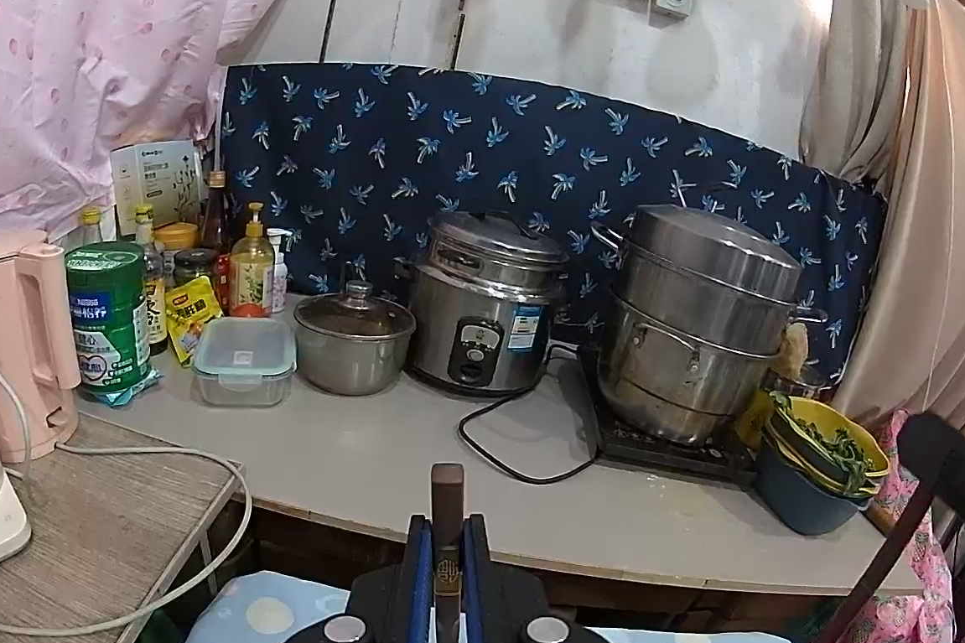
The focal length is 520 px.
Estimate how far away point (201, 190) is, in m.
0.947
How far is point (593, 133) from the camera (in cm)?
84.9
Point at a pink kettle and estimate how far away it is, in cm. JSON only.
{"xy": [23, 338], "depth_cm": 40.2}
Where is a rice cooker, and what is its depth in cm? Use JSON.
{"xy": [488, 308], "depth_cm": 74.4}
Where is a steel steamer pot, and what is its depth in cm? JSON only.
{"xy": [693, 321], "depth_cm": 62.8}
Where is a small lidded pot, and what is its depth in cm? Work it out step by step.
Position in the image: (354, 342)
Edge pixels: (296, 341), (412, 335)
Span in pixels = √((412 - 296)² + (341 - 335)²) = 116 px
Physical span ≈ 17.4 cm
Depth = focal length · physical span / span in pixels = 520 · 17.4 / 116 = 78.0 cm
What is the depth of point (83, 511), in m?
0.417
